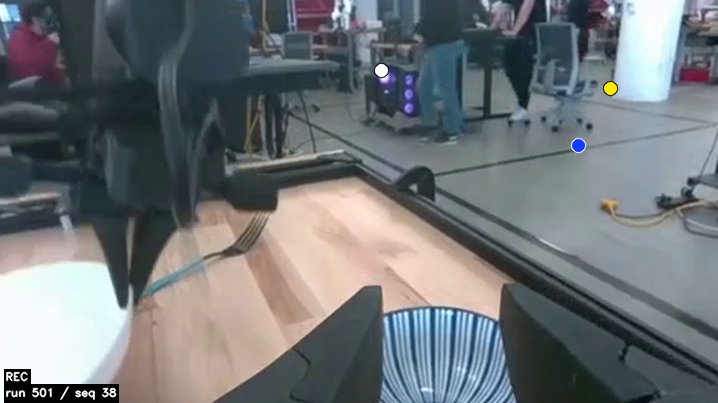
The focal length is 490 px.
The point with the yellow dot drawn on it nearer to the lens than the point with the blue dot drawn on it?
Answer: Nope
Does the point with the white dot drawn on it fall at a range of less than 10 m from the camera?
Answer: Yep
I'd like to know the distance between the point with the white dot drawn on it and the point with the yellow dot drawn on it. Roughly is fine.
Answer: About 2.9 m
